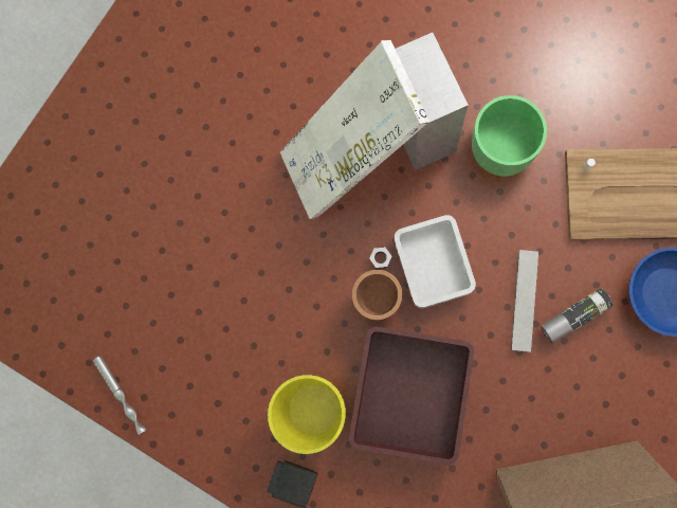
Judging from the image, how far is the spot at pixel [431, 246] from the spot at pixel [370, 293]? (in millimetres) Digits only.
76
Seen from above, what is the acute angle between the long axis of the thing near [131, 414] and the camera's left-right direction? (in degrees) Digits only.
56
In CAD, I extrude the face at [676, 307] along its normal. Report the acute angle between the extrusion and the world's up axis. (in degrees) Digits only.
0
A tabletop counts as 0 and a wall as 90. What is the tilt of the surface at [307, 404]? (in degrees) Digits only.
0
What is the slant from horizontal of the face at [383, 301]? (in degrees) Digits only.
0
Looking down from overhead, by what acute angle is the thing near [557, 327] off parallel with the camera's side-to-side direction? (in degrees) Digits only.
31
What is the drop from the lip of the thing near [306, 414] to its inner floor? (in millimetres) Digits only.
54
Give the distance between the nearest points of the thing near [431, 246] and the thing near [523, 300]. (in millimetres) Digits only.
42
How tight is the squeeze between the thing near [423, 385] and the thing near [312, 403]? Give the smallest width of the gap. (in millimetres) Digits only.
7
